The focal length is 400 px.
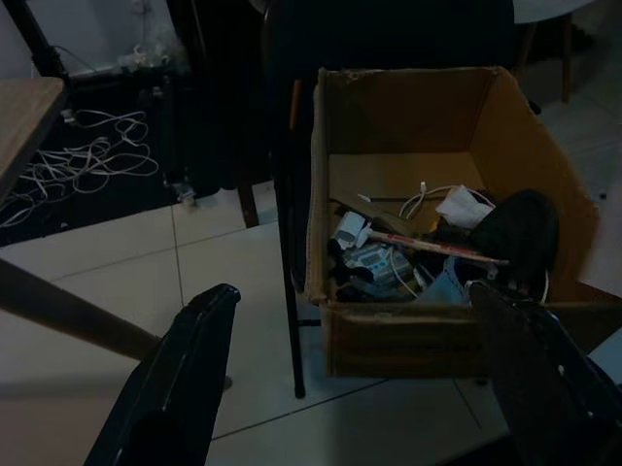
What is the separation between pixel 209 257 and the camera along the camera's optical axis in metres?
1.119

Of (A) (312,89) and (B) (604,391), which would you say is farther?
(A) (312,89)

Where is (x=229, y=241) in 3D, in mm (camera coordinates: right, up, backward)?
(-246, -21, -1150)

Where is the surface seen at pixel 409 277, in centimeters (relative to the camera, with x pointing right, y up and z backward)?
(13.2, -6.0, -55.4)

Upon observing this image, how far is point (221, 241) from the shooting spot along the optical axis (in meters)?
1.152

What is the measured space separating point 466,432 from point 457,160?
55.1 centimetres

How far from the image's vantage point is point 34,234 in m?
1.179

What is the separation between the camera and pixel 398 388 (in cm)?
87.3

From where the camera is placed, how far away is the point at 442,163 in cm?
73.9

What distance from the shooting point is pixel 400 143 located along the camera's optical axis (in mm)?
747

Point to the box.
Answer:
(427,334)

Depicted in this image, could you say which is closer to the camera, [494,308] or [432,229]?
[494,308]

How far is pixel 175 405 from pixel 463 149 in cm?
77.4

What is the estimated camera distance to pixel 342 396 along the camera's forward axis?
0.871 m

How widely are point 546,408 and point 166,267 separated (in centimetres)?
112.7

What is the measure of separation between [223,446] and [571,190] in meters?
0.789

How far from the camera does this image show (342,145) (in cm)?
75.1

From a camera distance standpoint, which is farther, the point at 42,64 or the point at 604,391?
the point at 42,64
